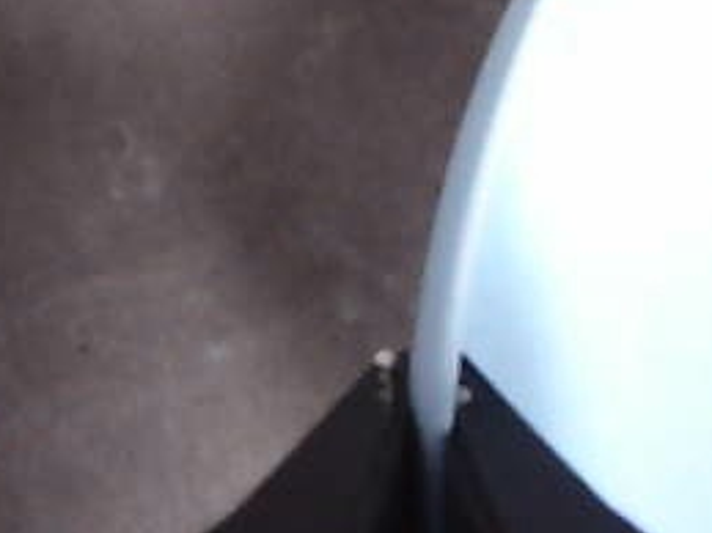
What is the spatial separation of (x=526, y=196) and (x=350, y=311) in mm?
179

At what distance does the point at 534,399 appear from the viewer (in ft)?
0.495

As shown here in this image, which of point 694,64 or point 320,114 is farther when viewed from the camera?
point 320,114

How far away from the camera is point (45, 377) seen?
1.015 feet

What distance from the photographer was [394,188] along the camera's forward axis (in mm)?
333

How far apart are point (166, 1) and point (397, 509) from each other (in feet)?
0.813

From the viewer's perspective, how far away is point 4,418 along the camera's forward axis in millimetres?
306

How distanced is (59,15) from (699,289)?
22.0 centimetres

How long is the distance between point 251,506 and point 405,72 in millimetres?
254

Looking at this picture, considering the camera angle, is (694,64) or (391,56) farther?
(391,56)

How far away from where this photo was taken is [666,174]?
0.523 ft

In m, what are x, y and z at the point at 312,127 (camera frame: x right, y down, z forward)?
(-0.012, -0.037, 0.334)

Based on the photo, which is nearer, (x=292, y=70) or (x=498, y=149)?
(x=498, y=149)

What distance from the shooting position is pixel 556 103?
0.485 feet

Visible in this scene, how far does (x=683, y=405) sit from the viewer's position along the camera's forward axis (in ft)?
0.543

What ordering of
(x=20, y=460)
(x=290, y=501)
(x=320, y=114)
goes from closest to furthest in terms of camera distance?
(x=290, y=501) < (x=20, y=460) < (x=320, y=114)

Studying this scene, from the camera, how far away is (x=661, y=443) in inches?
6.45

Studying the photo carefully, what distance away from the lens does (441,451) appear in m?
0.114

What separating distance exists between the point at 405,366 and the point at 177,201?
20.4 centimetres

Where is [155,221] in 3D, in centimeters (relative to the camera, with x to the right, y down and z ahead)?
(-5.1, -1.2, 32.2)

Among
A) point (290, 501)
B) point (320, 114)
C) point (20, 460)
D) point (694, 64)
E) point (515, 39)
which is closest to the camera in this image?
point (290, 501)

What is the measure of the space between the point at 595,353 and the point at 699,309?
0.019 meters

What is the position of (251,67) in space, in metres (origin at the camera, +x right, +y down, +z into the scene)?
(-0.028, -0.054, 0.336)
